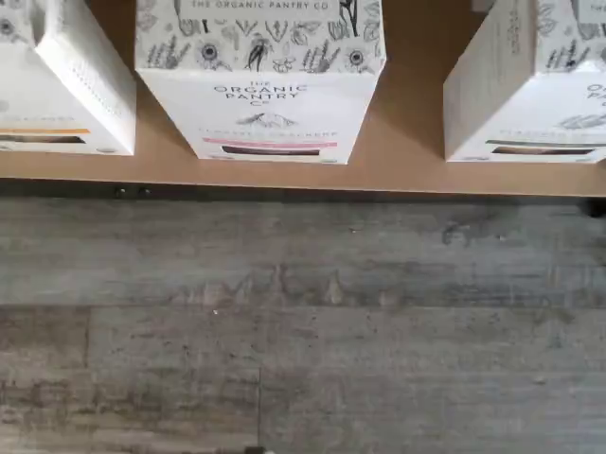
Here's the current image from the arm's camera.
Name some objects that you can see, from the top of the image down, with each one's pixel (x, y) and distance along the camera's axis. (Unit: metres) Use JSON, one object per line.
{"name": "white cardboard box", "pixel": [290, 80], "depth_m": 0.286}
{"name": "white cardboard box", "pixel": [530, 84], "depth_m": 0.293}
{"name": "white cardboard box", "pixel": [64, 87], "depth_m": 0.322}

